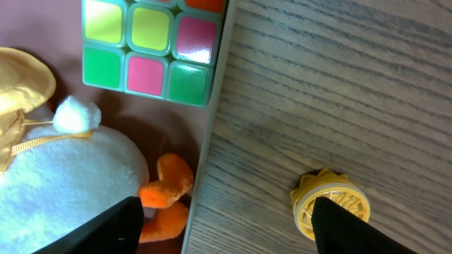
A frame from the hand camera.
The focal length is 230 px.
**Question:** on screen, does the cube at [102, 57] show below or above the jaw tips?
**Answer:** above

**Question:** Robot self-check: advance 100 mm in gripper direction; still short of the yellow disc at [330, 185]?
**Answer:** no

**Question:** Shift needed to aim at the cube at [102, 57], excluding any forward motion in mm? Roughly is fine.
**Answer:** left by 54 mm; up by 57 mm

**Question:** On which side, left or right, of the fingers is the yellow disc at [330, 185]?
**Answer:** right

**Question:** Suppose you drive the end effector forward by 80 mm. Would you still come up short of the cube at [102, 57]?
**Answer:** no

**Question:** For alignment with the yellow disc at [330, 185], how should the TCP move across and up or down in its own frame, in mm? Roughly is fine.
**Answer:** right by 72 mm; down by 30 mm

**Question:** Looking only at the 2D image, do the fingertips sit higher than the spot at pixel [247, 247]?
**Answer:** yes

